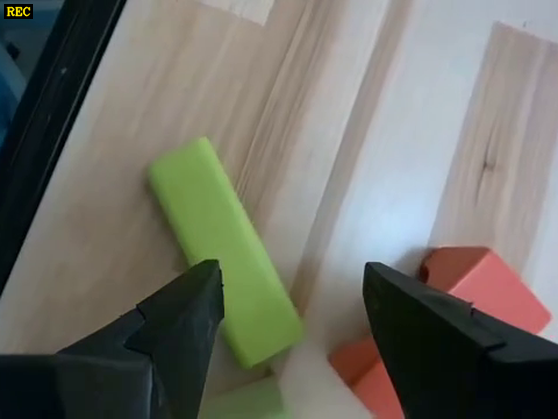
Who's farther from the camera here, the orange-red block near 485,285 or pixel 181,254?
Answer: Pixel 181,254
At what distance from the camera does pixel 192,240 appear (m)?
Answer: 0.121 m
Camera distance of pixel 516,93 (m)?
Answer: 0.154 m
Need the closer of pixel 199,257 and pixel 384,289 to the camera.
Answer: Pixel 384,289
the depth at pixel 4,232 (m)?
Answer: 0.129 m
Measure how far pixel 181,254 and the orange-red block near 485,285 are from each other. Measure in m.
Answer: 0.098 m
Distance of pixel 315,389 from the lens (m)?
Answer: 0.134 m
